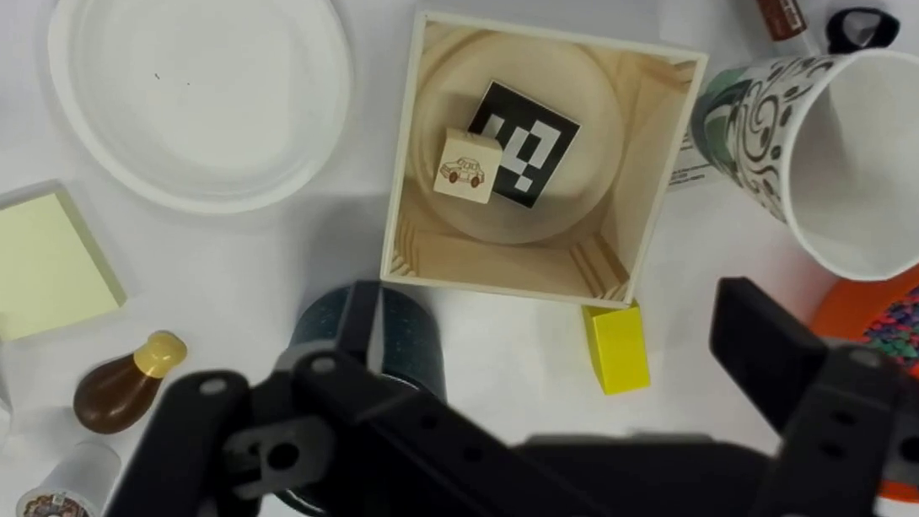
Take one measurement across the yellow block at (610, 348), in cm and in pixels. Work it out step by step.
Physical size ≈ 3.4 cm
Endpoints: (589, 352), (645, 342)
Size in the image = sqrt((645 - 589)^2 + (352 - 342)^2) = 57 px
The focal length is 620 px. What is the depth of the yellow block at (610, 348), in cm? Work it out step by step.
Depth = focal length * physical size / size in the image = 620 * 3.4 / 57 = 37.0 cm
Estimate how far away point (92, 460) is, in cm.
40.7
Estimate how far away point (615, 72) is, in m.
0.325
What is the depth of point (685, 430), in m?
0.438
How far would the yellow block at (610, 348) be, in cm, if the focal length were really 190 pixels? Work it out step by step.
Depth = focal length * physical size / size in the image = 190 * 3.4 / 57 = 11.3 cm
